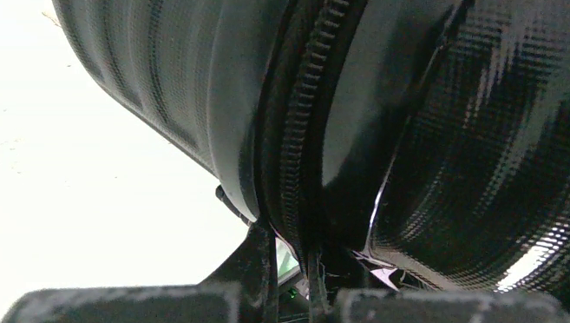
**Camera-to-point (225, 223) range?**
29.9 centimetres

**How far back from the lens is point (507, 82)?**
6.2 centimetres

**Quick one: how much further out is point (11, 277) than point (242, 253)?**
7.0 centimetres

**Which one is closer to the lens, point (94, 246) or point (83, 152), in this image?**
point (83, 152)

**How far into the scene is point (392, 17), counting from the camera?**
7.0 centimetres

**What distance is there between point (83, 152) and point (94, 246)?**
5.8 centimetres

